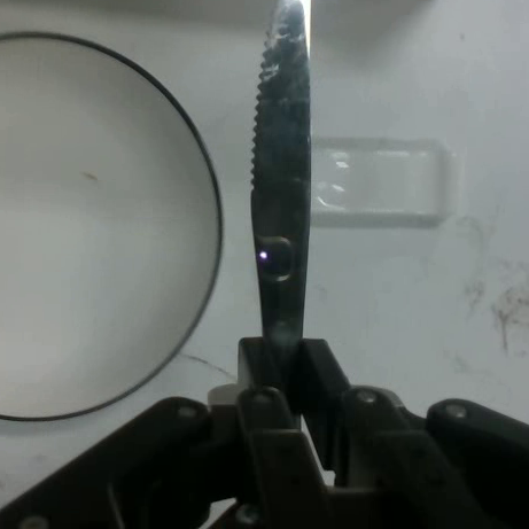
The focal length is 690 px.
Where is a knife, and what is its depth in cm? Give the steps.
Location: (281, 145)
Edges: (253, 172), (310, 172)
Size in the image = 310 - 253 = 57 px
Actual size ~ 1.4 cm
Distance from the camera = focal length * actual size / size in the image = 690 * 1.4 / 57 = 16.9 cm
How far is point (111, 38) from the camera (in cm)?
34.9
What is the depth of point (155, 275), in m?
0.34
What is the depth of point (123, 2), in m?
0.35
